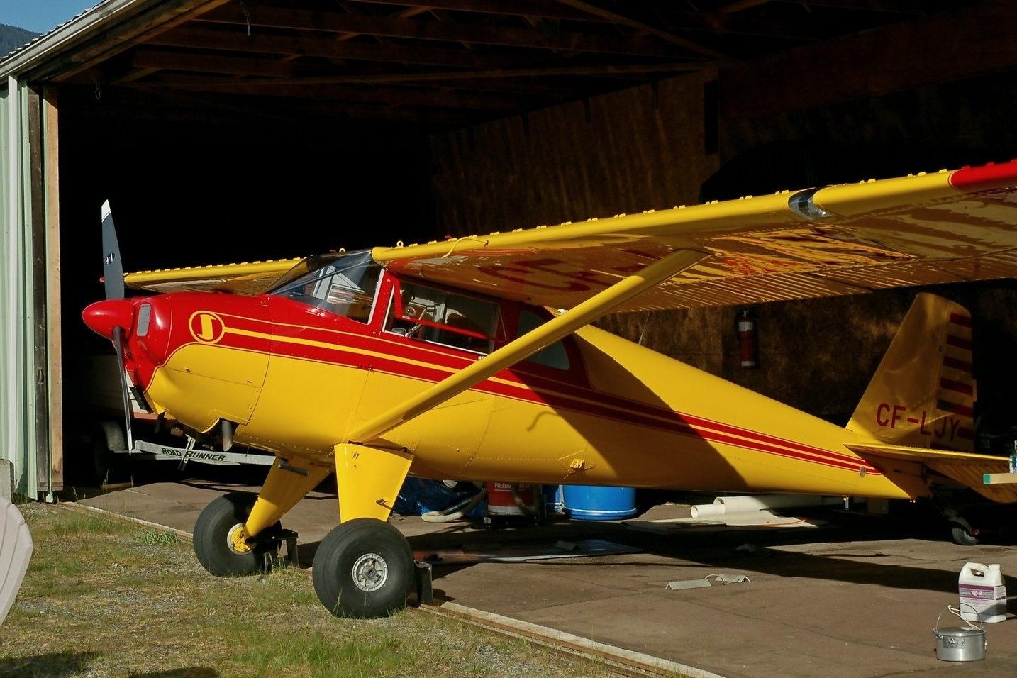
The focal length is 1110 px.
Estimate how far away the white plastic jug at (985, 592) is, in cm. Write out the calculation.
Edges: (981, 563), (981, 622)
True size ≈ 35.2 cm
Apparent size = 622 − 563 = 59 px
Distance from the camera = focal length × true size ÷ apparent size = 1110 × 35.2 ÷ 59 = 662.2 cm
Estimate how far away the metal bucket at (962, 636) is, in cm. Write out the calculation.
Edges: (952, 604), (952, 661)
True size ≈ 29.5 cm
Apparent size = 661 − 604 = 57 px
Distance from the camera = focal length × true size ÷ apparent size = 1110 × 29.5 ÷ 57 = 574.5 cm
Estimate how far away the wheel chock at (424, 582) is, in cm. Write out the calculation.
Edges: (422, 561), (425, 604)
True size ≈ 29.0 cm
Apparent size = √((425 − 422)² + (604 − 561)²) = 43 px
Distance from the camera = focal length × true size ÷ apparent size = 1110 × 29.0 ÷ 43 = 748.6 cm
